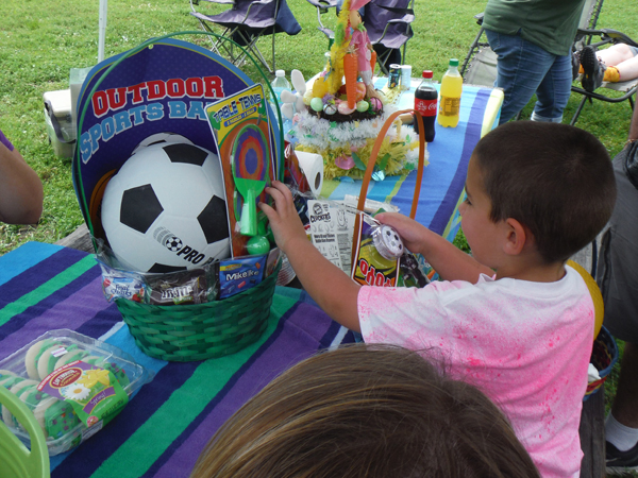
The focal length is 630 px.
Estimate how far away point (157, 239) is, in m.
0.958
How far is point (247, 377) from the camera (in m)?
1.036
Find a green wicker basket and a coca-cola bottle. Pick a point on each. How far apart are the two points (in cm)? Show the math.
Green wicker basket: at (201, 325), depth ≈ 99.6 cm
Coca-cola bottle: at (426, 105), depth ≈ 165.4 cm
Gap across the image ≈ 68.2 cm
Depth gap = 165.4 - 99.6 = 65.8 cm
Straight-line distance = sqrt(gap across the image^2 + depth gap^2) = sqrt(68.2^2 + 65.8^2) = 94.8 cm
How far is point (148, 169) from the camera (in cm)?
97.2
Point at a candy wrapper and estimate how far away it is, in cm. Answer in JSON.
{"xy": [182, 287], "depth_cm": 94.8}
